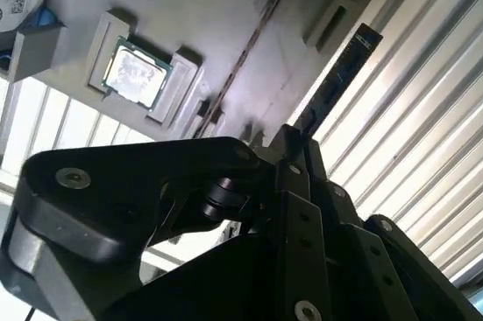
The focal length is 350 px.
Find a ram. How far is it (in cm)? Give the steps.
Location: (337, 82)
Endpoints: (300, 131), (372, 29)
Span in pixels = √((372 - 300)² + (131 - 29)²) = 125 px
True span ≈ 4.9 cm
Depth = focal length · true span / span in pixels = 350 · 4.9 / 125 = 13.7 cm
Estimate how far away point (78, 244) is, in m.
0.066
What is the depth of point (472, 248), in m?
0.323
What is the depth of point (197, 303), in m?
0.065
